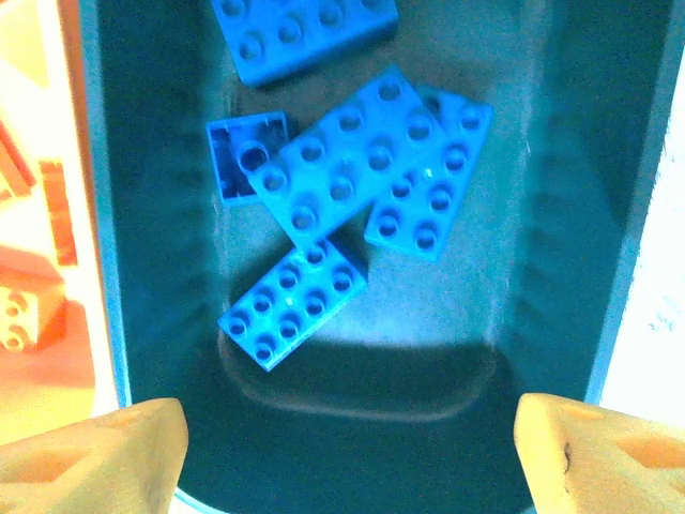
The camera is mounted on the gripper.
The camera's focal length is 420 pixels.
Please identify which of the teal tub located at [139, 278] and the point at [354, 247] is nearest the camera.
The teal tub located at [139, 278]
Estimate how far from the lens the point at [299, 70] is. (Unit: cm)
Approximately 17.0 centimetres
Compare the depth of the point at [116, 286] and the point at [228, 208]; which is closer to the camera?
The point at [116, 286]
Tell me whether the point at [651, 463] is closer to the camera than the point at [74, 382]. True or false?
True
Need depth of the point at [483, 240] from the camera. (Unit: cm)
Approximately 18.8 centimetres
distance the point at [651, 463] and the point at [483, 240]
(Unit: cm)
Approximately 12.4 centimetres
